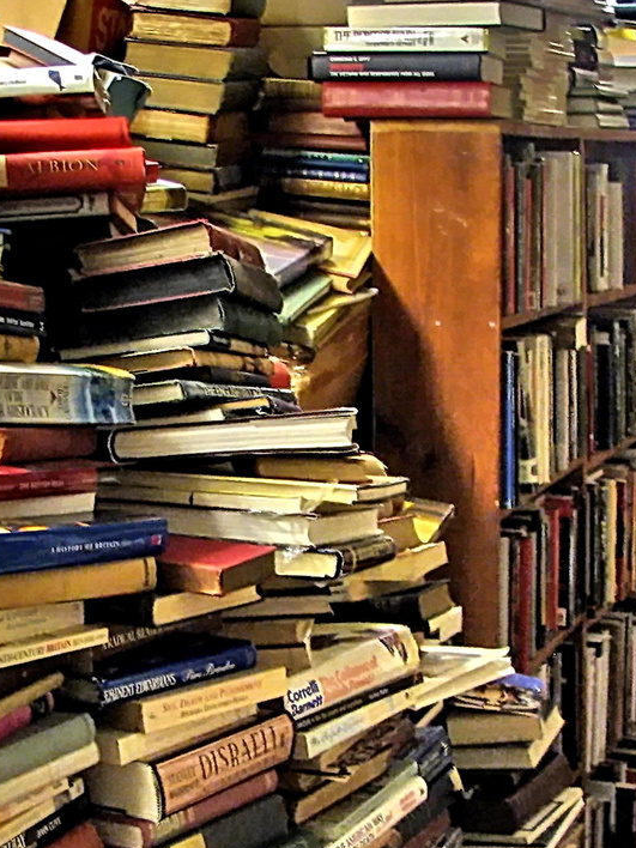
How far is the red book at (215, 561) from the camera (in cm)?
225.2
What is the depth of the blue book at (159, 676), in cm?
224.0
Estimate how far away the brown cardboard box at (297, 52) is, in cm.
360.7
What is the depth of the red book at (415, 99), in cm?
330.1
